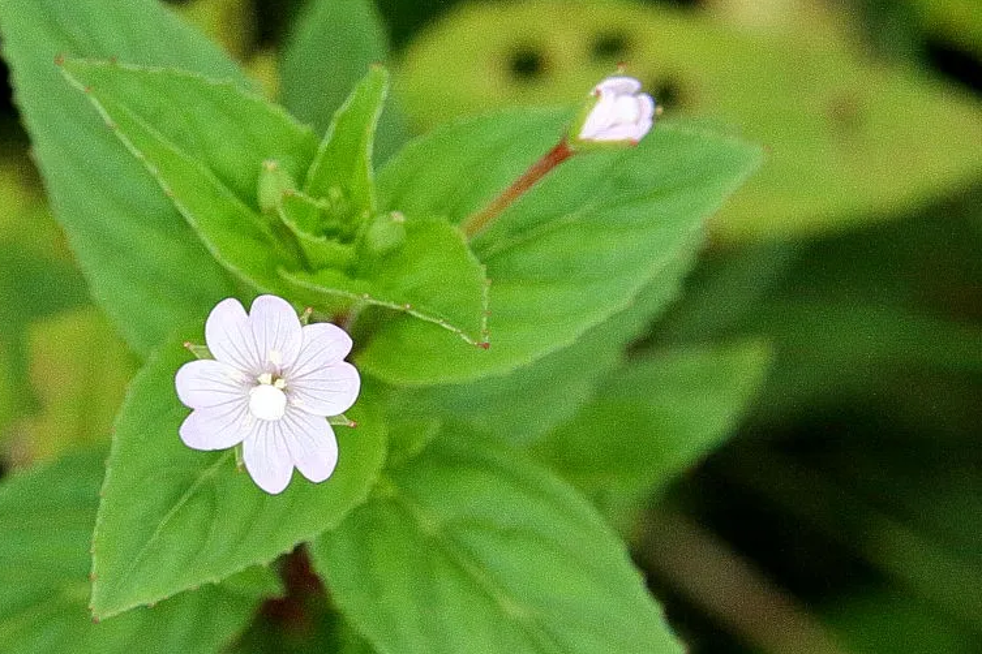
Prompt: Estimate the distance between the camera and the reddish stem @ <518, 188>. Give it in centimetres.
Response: approximately 10.6 centimeters

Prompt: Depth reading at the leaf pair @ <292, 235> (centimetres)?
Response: approximately 10.7 centimeters

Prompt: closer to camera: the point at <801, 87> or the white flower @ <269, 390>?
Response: the white flower @ <269, 390>

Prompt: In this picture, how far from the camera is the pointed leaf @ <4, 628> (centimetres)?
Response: approximately 11.6 centimeters

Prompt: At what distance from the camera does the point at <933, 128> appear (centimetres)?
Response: approximately 17.2 centimeters

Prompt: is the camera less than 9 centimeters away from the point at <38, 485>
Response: no

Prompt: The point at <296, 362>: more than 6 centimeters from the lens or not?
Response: yes

